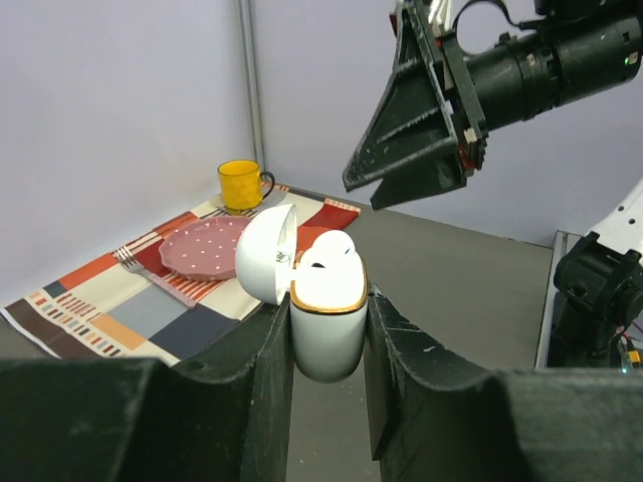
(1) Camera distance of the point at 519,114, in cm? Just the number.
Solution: 28
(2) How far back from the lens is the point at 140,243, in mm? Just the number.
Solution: 731
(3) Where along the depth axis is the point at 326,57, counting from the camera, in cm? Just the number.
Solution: 84
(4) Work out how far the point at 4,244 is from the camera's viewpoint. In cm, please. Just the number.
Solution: 59
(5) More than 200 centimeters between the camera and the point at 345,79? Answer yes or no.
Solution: no
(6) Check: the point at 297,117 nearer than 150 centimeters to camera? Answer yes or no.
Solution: yes
